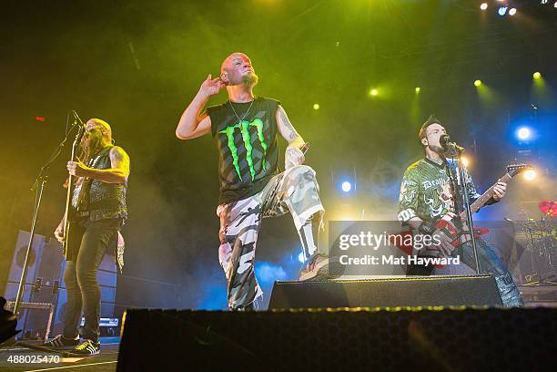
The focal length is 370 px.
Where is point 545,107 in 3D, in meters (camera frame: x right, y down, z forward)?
(5.13, -1.51, 7.11)

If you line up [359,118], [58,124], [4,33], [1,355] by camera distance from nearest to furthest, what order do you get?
[1,355], [4,33], [58,124], [359,118]

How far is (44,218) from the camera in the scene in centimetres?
583

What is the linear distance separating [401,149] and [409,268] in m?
4.05

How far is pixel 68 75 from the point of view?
436 centimetres

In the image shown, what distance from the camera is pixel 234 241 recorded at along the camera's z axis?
10.0ft

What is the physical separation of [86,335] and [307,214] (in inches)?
79.0

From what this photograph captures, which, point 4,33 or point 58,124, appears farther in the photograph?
point 58,124

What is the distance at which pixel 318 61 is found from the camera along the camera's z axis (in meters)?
6.28

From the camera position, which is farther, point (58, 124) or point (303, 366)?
point (58, 124)

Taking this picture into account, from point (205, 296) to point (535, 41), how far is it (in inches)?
355

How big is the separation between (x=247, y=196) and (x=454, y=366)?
2.69m

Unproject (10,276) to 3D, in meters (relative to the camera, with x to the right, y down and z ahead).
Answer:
(-3.93, 1.33, 5.44)

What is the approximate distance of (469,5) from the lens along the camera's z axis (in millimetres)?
6156

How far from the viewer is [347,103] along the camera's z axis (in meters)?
6.83

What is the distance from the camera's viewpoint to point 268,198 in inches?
124

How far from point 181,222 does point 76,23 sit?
11.8 feet

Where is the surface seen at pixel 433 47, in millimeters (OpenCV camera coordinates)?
(2846, -2529, 6801)

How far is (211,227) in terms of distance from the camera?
7117 mm

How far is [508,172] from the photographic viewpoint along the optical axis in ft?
14.1

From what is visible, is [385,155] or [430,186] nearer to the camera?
[430,186]

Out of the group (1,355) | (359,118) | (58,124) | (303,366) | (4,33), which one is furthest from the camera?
(359,118)

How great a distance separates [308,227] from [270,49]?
3302 millimetres
